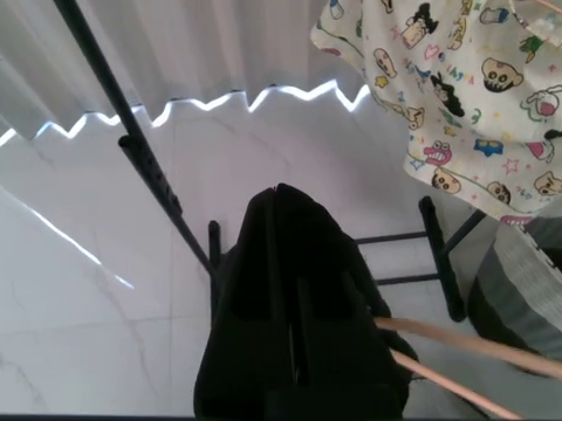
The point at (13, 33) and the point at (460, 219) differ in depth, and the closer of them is the point at (13, 33).
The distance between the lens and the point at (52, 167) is 140.4 cm.
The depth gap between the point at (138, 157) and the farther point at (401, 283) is 62.5 cm.
